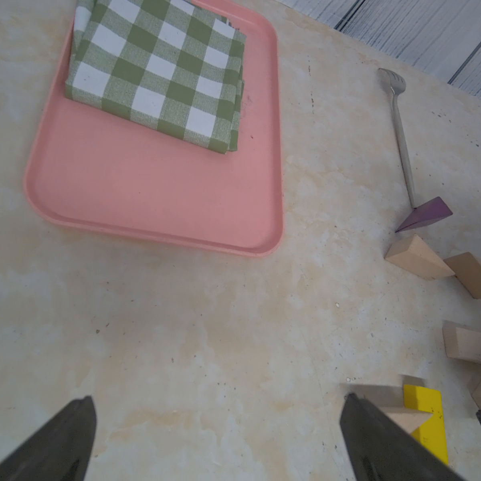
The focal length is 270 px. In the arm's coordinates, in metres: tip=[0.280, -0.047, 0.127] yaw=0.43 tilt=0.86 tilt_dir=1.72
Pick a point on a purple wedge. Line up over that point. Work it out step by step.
Purple wedge: pixel (426, 214)
Spot straight below the gripper: (158, 375)
Gap right in the image ≈ 0.293 m
Gap up in the image ≈ 0.154 m
Image right, in the arm's axes = (cos(yaw), sin(yaw)) = (cos(0.43), sin(0.43)) = (0.909, 0.417)
Image up, in the arm's axes = (-sin(yaw), cos(yaw)) = (-0.417, 0.909)
Move = gap right × image right + gap up × image up = 0.293 × (0.909, 0.417) + 0.154 × (-0.417, 0.909) = (0.202, 0.262) m
Target = tip + move = (0.280, -0.047) + (0.202, 0.262) = (0.482, 0.215) m
Length of the move = √(0.202² + 0.262²) = 0.331 m
Lined up before moving (within 0.02 m)? 0.331 ≥ 0.02, so no
